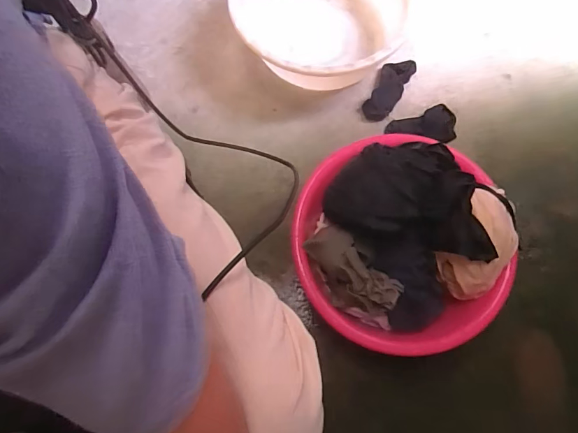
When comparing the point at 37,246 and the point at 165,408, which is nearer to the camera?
the point at 37,246

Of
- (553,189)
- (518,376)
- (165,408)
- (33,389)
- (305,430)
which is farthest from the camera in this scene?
(553,189)

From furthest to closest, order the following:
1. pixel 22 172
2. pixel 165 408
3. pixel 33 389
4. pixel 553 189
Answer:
1. pixel 553 189
2. pixel 165 408
3. pixel 33 389
4. pixel 22 172

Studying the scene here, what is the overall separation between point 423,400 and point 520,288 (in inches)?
10.90

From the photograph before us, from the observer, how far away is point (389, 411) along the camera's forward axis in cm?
68.8

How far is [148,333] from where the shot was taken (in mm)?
179

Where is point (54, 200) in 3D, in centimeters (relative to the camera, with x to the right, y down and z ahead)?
(-6.8, -0.5, 12.2)

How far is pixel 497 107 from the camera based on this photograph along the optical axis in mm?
842

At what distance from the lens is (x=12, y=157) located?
107 mm

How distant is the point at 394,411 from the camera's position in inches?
27.06

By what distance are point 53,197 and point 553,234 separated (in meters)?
0.856

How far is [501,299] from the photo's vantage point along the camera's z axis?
59.3 centimetres

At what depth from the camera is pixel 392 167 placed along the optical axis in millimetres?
545

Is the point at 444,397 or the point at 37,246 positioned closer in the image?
the point at 37,246

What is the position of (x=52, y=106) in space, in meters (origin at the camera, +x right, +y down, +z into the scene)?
(-0.067, -0.031, 0.118)

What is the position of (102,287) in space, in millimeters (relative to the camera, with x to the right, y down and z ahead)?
(-65, 25, 146)

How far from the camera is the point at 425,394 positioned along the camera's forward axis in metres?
0.694

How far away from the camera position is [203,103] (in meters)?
0.856

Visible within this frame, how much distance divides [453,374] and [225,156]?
59.4 cm

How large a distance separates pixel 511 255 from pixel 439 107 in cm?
37.1

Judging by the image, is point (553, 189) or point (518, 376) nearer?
point (518, 376)

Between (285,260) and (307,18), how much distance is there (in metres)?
0.547

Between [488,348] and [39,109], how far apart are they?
0.781m
